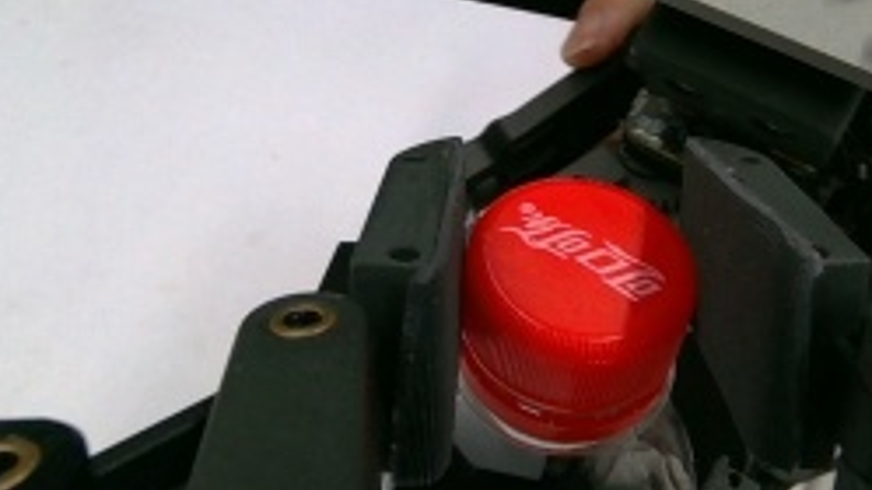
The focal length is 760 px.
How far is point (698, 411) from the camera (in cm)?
17.1
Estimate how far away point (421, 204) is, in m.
0.094
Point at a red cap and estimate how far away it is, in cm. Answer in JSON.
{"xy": [579, 274], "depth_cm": 10.2}
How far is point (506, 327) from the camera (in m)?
0.097
